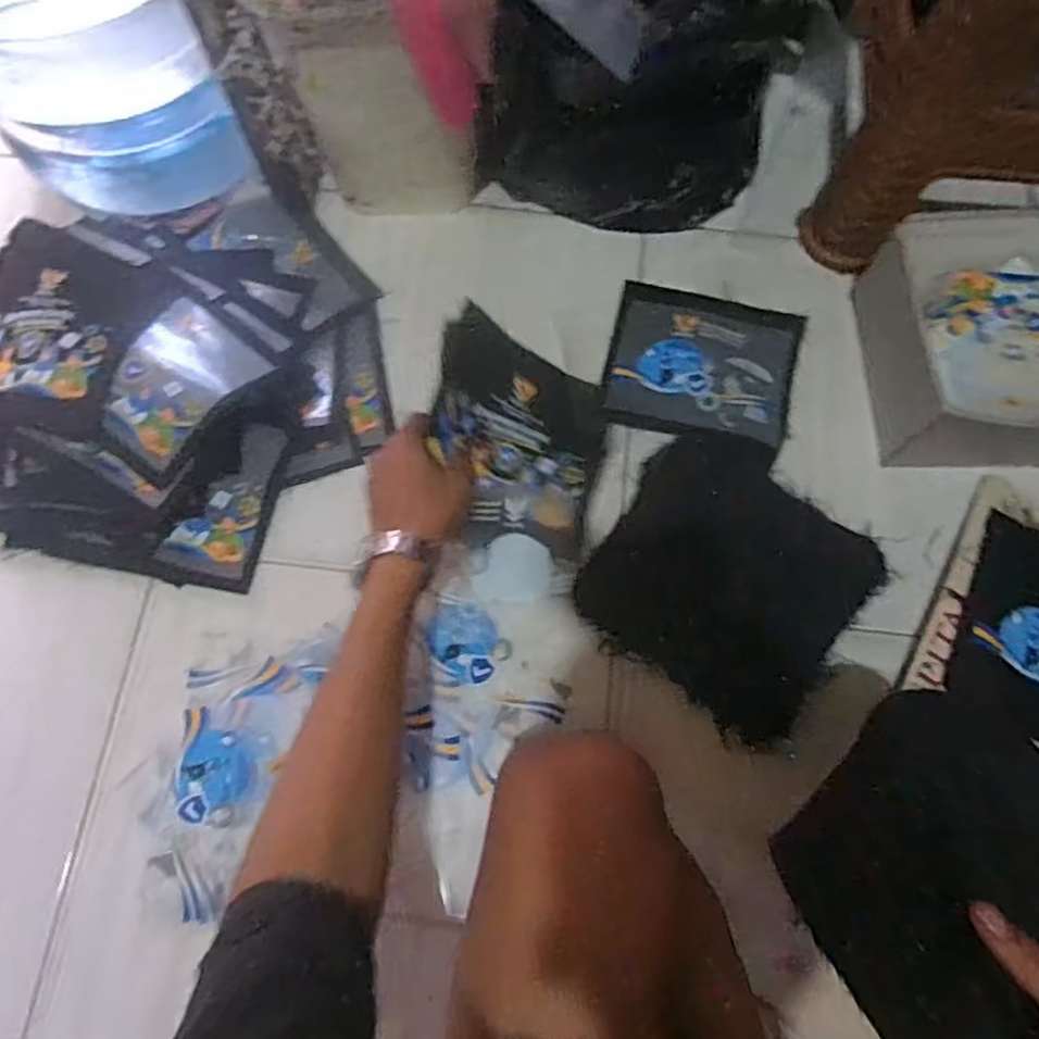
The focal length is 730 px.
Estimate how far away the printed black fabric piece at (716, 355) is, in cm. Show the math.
Edges: (608, 347), (793, 383)
Real size: about 17.6 cm
Size in the image = sqrt((793 - 608)^2 + (383 - 347)^2) = 188 px
Depth = focal length * real size / size in the image = 730 * 17.6 / 188 = 68.3 cm
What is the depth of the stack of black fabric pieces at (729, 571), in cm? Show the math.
Edges: (603, 539), (820, 679)
Real size: about 21.5 cm
Size in the image = sqrt((820 - 603)^2 + (679 - 539)^2) = 258 px
Depth = focal length * real size / size in the image = 730 * 21.5 / 258 = 60.8 cm
